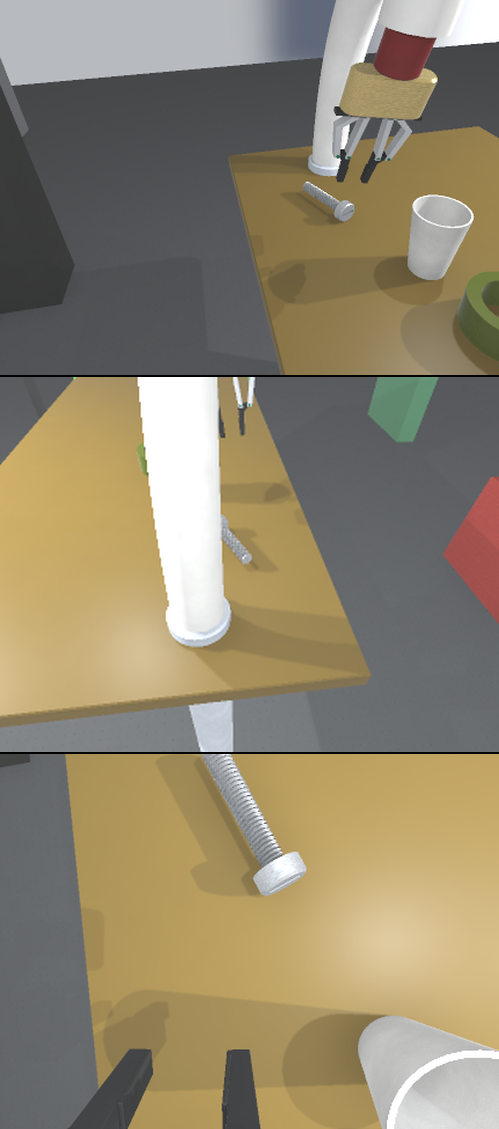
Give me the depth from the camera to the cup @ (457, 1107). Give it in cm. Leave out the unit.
19.0

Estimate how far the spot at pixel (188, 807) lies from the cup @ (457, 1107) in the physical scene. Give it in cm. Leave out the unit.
29.1

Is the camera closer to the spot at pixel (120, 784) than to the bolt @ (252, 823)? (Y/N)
N.

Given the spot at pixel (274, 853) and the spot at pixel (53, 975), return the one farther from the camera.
spot at pixel (53, 975)

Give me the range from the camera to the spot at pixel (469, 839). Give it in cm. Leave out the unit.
23.5

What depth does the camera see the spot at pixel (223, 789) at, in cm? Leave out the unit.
23.4

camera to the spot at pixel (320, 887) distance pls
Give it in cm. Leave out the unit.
24.8

